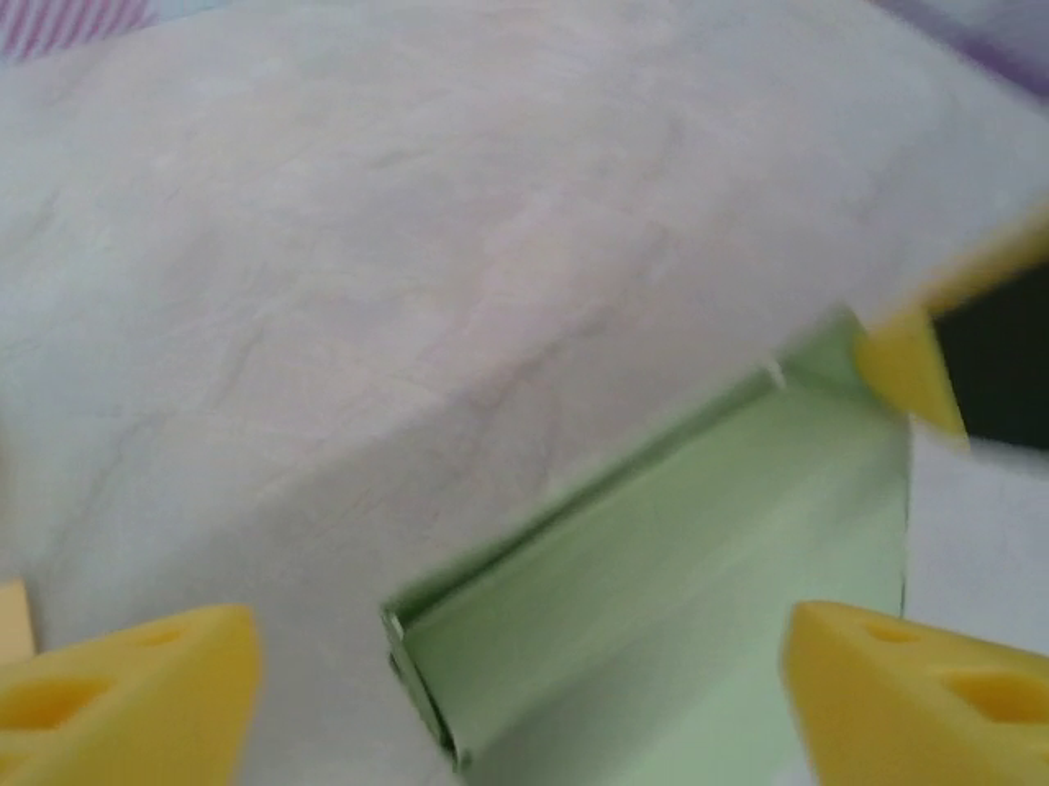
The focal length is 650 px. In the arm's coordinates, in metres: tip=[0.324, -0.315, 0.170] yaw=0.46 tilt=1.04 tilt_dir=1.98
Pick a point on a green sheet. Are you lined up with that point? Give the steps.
Green sheet: pixel (599, 647)
Spot straight below the gripper: (501, 690)
Gap right in the image ~ 0.021 m
Gap up in the image ~ 0.009 m
Image right, in the arm's axes = (cos(yaw), sin(yaw)) = (cos(0.46), sin(0.46)) = (0.896, 0.444)
Image up, in the arm's axes = (-sin(yaw), cos(yaw)) = (-0.444, 0.896)
Move = gap right * image right + gap up * image up = 0.021 * (0.896, 0.444) + 0.009 * (-0.444, 0.896) = (0.015, 0.017) m
New position = tip + move = (0.324, -0.315) + (0.015, 0.017) = (0.339, -0.298) m
Length of the move = sqrt(0.015**2 + 0.017**2) = 0.023 m
Lined up (within 0.02 m)? 0.023 >= 0.02, so no
